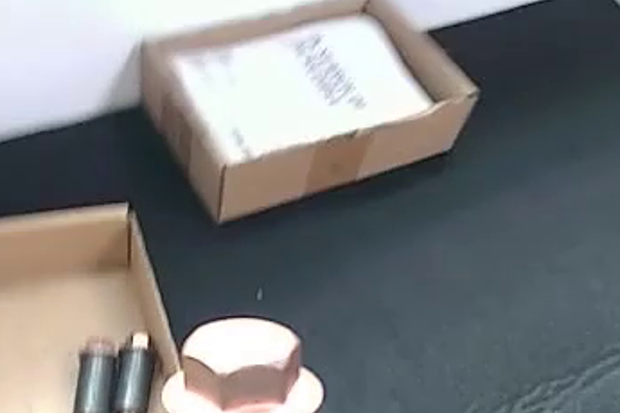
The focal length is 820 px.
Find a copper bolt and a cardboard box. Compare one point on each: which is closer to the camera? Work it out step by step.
Copper bolt: pixel (241, 390), depth ≈ 11.7 cm
Cardboard box: pixel (265, 182), depth ≈ 56.2 cm
Depths: 11.7 < 56.2
Answer: copper bolt
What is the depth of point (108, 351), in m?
0.479
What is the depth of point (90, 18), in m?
0.550
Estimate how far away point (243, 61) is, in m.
0.607
